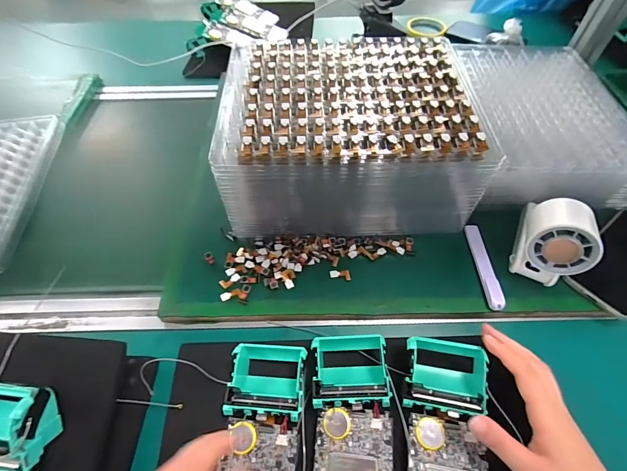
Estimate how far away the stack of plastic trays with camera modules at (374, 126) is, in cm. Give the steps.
Edge pixels: (209, 156), (504, 156)
Real span ~ 37.5 cm
Span in the image = 504 - 209 = 295 px
Focal length ~ 340 px
Depth = focal length * real span / span in the image = 340 * 37.5 / 295 = 43.2 cm
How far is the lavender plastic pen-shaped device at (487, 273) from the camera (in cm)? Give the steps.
Edge pixels: (471, 224), (499, 311)
Real span ~ 10.7 cm
Span in the image = sqrt((499 - 471)**2 + (311 - 224)**2) = 91 px
Depth = focal length * real span / span in the image = 340 * 10.7 / 91 = 40.0 cm
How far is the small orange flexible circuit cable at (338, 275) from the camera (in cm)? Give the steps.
Edge pixels: (329, 275), (350, 275)
Real span ~ 2.4 cm
Span in the image = 350 - 329 = 21 px
Depth = focal length * real span / span in the image = 340 * 2.4 / 21 = 38.9 cm
